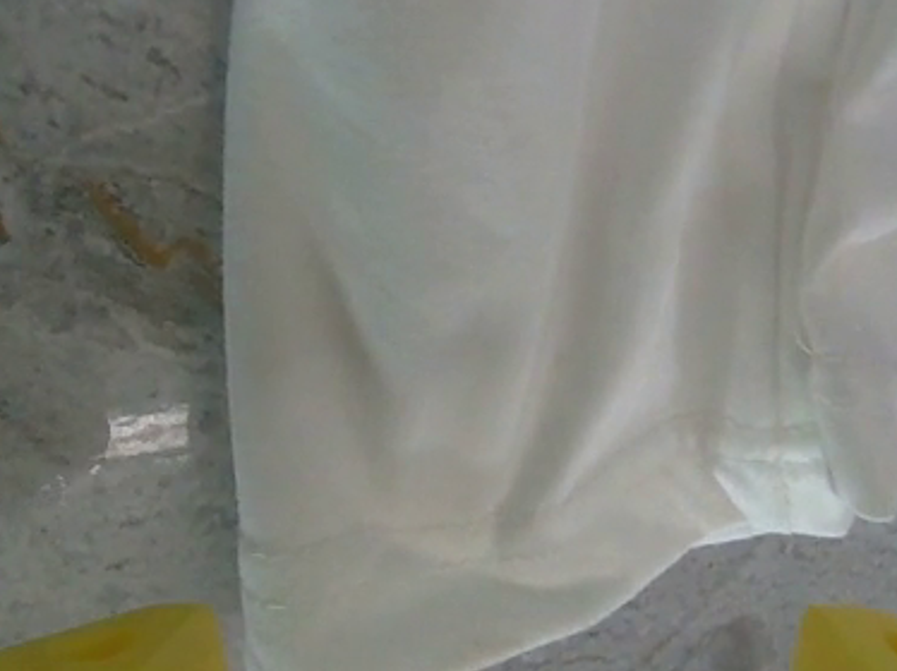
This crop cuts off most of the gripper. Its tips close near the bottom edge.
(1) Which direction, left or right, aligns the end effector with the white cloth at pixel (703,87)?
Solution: Right.
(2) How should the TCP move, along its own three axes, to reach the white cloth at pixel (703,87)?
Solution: 27 mm right, then 43 mm up, then 60 mm forward.
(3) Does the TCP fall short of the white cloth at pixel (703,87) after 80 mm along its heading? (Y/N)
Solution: N.
